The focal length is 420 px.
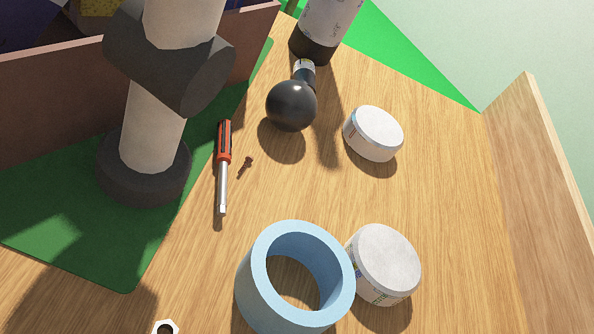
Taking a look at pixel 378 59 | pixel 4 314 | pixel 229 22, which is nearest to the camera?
pixel 4 314

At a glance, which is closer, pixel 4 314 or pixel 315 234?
pixel 4 314

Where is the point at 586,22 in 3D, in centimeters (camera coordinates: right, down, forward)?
(149.3, -74.4, 219.2)

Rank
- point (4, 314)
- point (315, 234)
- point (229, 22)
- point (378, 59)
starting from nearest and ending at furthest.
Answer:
point (4, 314) < point (315, 234) < point (229, 22) < point (378, 59)

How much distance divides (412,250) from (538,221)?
227 mm

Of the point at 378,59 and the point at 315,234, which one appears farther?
the point at 378,59

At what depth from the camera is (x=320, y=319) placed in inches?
13.97

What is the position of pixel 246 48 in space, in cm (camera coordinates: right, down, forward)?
(-6.2, -14.6, 52.0)

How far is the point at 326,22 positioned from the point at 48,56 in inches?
15.90

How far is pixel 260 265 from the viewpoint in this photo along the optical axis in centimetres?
36.3

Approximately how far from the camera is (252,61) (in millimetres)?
559

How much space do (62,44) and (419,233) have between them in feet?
1.43

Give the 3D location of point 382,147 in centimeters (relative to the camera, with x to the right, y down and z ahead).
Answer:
(11.4, -2.6, 56.6)

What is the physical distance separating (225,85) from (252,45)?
0.06 m

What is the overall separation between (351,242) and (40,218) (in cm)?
29.0

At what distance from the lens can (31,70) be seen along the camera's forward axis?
0.32m

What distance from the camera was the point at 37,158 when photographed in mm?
389

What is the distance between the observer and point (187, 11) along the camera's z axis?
0.27 meters

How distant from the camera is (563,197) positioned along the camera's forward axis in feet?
1.80

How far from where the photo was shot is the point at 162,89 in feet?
0.97

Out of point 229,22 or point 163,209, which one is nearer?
point 163,209

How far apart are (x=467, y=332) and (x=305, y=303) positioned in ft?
0.65

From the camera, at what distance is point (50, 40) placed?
480mm
